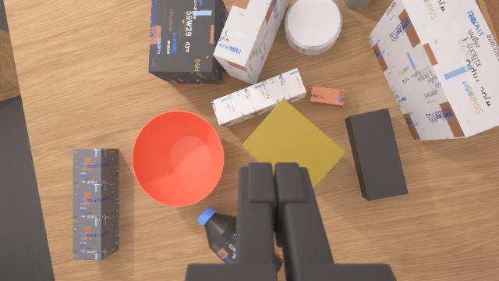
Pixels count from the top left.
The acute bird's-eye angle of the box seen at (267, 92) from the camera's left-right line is 20°.
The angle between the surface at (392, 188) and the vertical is 90°.
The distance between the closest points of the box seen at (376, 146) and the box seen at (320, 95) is 1.9 centimeters.
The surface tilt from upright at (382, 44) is 0°.
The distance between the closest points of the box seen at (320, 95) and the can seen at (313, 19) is 5.2 centimeters.
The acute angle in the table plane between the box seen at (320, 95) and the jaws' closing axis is 8°.
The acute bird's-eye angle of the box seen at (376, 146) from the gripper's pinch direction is 78°.
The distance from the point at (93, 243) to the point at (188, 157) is 19.8 centimeters.
